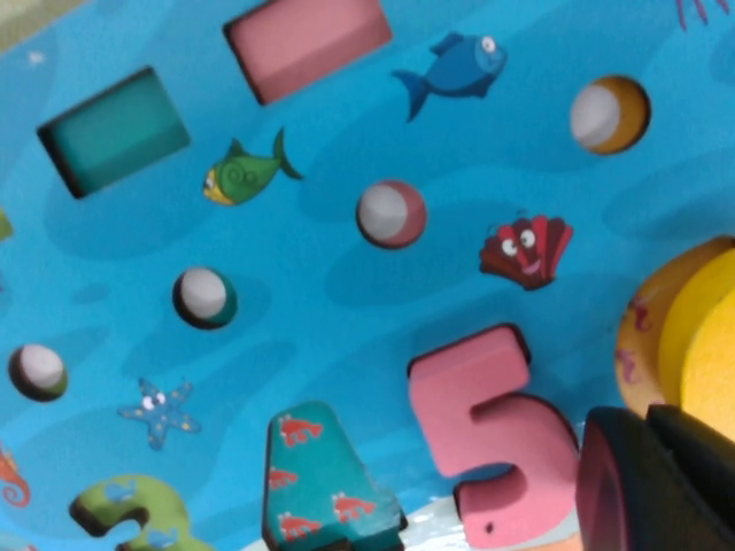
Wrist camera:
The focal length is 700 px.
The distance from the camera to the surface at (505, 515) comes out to 12.7 centimetres.
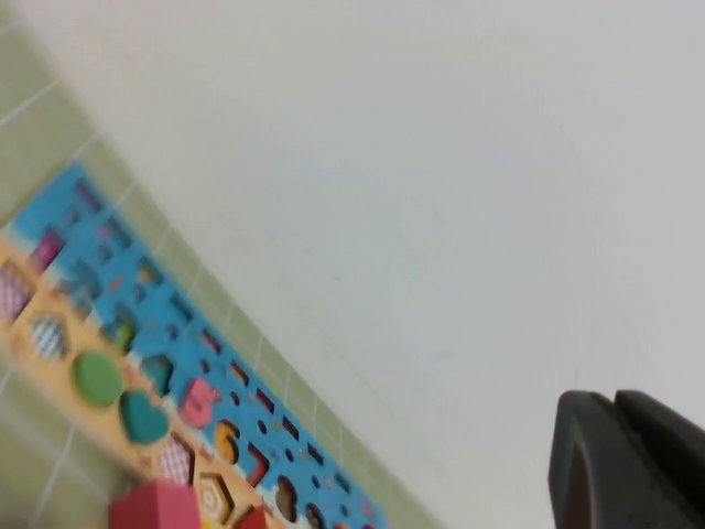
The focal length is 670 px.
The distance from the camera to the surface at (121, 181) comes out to 54.8 centimetres.
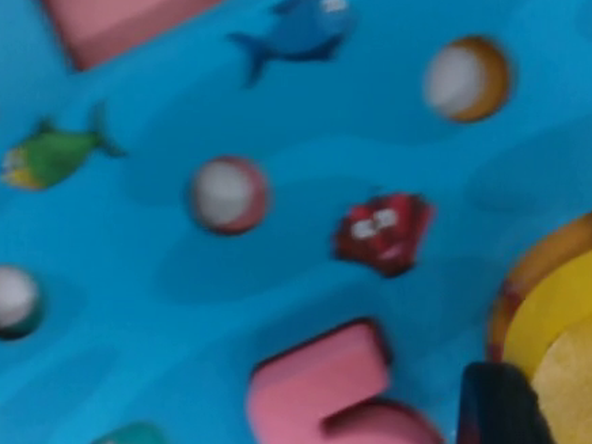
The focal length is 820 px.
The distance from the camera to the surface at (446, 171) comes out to 11.8 centimetres.
